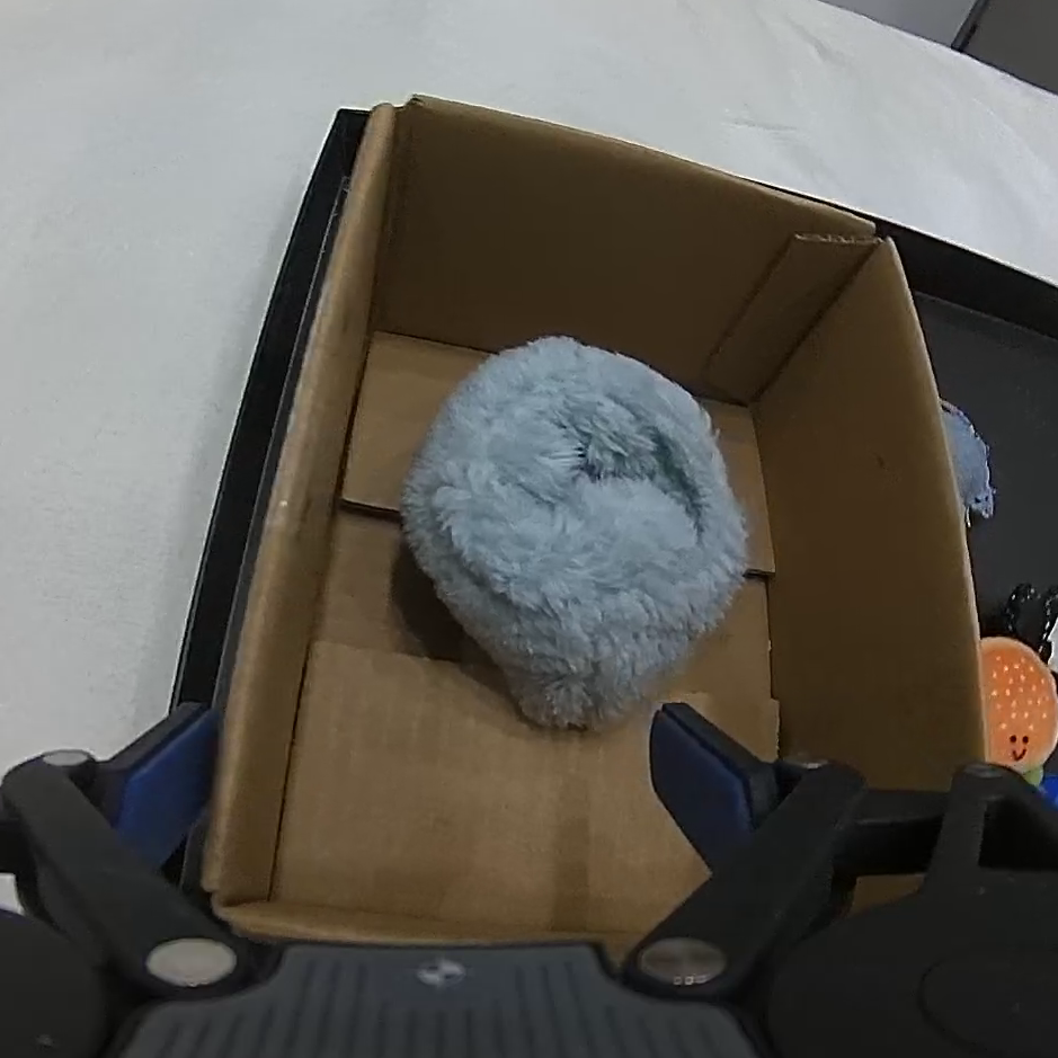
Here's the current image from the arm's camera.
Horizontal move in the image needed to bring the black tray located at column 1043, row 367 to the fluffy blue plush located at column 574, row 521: left.
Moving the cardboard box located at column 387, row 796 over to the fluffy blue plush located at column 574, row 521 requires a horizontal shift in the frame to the right.
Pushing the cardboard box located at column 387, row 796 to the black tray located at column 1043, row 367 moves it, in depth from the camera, farther
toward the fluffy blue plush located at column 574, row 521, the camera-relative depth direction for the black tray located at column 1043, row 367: closer
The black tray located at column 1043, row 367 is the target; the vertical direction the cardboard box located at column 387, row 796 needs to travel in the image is up.
